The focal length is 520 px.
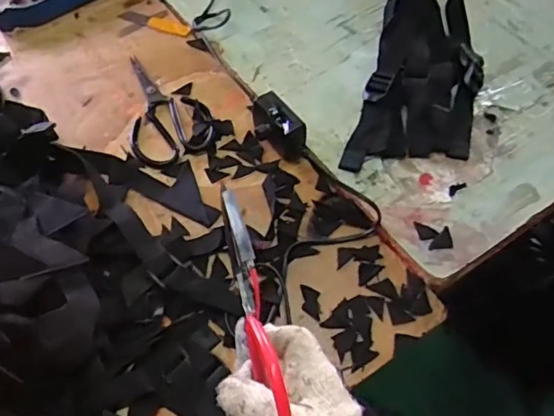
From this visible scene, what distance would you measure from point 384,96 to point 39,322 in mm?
433

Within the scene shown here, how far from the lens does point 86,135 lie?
0.627m

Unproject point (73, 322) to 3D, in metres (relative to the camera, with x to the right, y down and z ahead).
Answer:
(-0.180, 0.101, 0.440)

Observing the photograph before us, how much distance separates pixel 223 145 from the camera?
623mm

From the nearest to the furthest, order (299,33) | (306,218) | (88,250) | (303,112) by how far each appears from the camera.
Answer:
1. (88,250)
2. (306,218)
3. (303,112)
4. (299,33)

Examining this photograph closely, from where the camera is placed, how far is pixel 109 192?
1.808 feet

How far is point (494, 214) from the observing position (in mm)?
553

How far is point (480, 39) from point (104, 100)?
0.473 meters

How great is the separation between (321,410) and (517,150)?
38.4cm

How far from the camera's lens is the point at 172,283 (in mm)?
512

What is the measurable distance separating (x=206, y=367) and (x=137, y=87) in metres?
0.371

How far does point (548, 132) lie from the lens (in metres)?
0.593

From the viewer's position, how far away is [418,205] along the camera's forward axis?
0.567 metres

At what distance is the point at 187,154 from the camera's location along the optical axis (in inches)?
24.04

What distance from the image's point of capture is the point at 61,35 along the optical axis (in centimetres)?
71.1

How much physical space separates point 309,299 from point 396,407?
2.280 ft

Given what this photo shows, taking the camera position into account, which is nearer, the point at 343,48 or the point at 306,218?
the point at 306,218

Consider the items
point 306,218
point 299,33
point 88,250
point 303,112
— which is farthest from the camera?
point 299,33

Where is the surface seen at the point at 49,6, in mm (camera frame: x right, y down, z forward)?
(-319, -281, 713)

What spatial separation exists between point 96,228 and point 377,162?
31.3 cm

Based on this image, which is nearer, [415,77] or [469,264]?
[469,264]

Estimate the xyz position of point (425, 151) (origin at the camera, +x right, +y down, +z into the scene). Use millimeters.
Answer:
(162, -61, 590)
